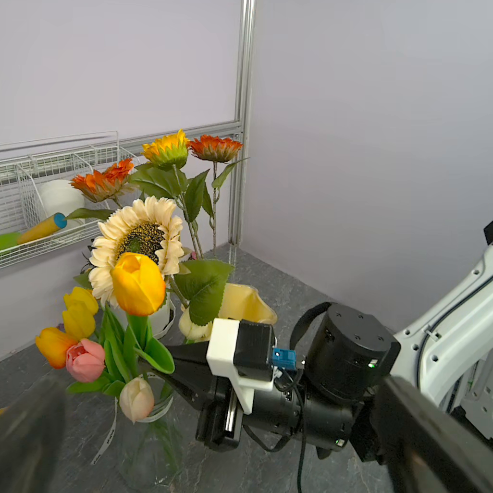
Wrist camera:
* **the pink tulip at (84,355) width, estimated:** 37 mm.
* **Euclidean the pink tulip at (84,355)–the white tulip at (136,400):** 67 mm.
